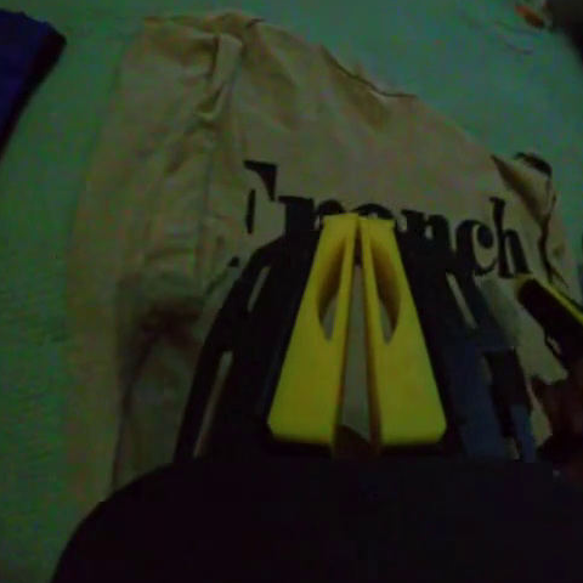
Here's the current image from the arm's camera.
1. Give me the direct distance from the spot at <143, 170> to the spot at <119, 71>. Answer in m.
About 0.118m
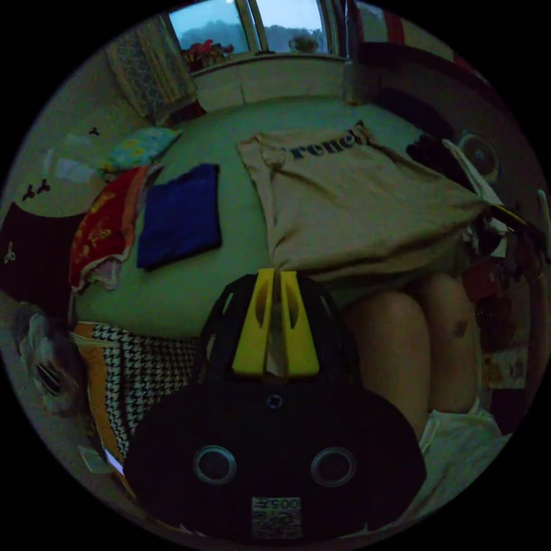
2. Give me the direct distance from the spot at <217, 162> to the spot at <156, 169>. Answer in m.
About 0.413m
